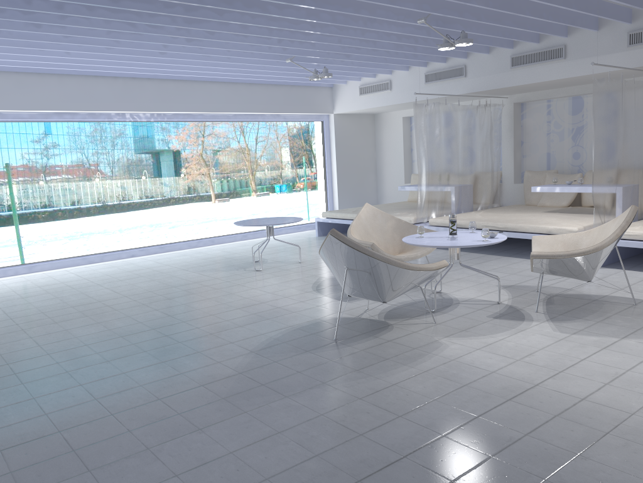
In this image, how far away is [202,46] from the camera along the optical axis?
19.2ft

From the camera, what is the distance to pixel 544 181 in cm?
787

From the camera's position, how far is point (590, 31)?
6230 millimetres

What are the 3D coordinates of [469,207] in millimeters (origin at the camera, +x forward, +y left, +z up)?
(7839, -2082, 482)

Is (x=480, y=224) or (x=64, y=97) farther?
(x=64, y=97)

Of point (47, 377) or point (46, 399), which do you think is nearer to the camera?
point (46, 399)

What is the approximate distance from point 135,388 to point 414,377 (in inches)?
61.5

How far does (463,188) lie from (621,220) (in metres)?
3.66

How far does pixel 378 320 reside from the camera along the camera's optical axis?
4.19 m

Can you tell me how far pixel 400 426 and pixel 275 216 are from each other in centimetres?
899

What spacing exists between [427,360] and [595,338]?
113 centimetres

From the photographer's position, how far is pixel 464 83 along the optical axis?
24.9 feet

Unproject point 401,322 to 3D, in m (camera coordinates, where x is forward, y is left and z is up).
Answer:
(4.09, -0.59, -0.60)

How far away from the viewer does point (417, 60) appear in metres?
7.43

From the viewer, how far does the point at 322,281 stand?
18.5 feet

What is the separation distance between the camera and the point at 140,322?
4482 millimetres

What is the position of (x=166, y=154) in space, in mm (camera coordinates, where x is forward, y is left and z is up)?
(9763, 2725, 1525)

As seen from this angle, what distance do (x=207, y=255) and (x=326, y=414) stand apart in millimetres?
5312

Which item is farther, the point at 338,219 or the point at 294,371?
the point at 338,219

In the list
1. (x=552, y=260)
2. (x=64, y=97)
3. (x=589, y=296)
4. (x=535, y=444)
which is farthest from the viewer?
(x=64, y=97)

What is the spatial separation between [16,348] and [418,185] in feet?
16.3

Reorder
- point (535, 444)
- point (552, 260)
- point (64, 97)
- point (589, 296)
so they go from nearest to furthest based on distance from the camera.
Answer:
point (535, 444) < point (552, 260) < point (589, 296) < point (64, 97)

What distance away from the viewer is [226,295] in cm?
527
